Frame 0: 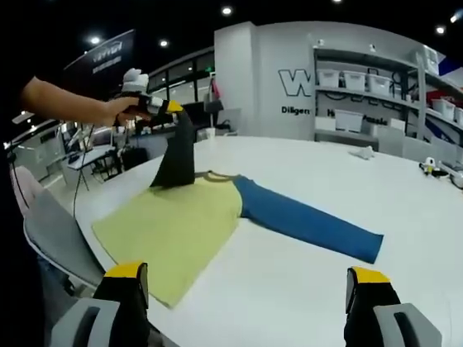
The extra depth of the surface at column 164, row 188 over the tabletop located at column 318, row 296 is 0.366 m.
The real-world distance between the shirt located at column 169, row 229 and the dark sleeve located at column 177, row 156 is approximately 0.236 m.
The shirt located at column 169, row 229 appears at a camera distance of 0.348 m.
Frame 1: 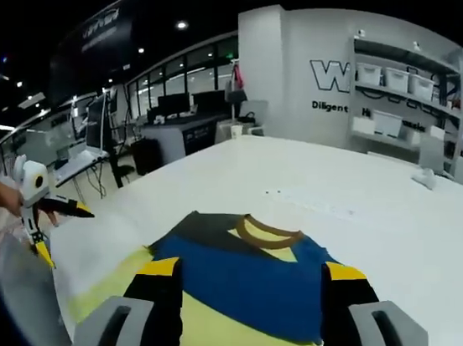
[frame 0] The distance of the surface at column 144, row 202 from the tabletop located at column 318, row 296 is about 0.486 m.
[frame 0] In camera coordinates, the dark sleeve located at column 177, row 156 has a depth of 0.508 m.
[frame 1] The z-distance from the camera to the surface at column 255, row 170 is 0.616 m.
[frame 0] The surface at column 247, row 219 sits 0.366 m from the camera.
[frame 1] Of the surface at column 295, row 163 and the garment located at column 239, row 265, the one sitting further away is the surface at column 295, row 163.
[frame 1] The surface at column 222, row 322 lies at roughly 0.173 m from the camera.
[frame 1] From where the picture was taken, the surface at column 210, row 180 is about 0.572 m away.
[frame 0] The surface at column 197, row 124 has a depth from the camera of 2.899 m.
